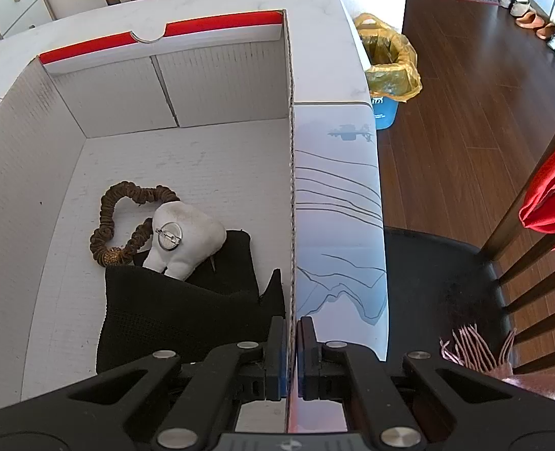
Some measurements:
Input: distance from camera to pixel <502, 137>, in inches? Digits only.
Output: 48.1
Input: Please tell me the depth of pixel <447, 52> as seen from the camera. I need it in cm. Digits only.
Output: 151.9
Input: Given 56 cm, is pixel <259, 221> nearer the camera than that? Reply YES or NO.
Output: YES.
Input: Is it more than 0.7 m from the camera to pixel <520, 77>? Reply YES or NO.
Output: YES.
